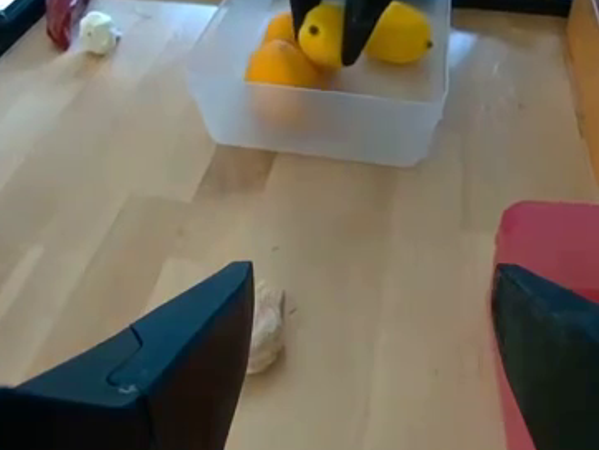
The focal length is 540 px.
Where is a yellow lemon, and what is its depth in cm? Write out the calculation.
Location: (323, 23)
Edges: (319, 64), (321, 3)
Size in the image = sqrt((321 - 319)**2 + (64 - 3)**2) = 61 px
True size ~ 4.5 cm
Depth = focal length * true size / size in the image = 540 * 4.5 / 61 = 39.8 cm
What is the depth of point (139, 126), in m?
0.431
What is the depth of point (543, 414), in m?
0.085
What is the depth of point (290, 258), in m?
0.345
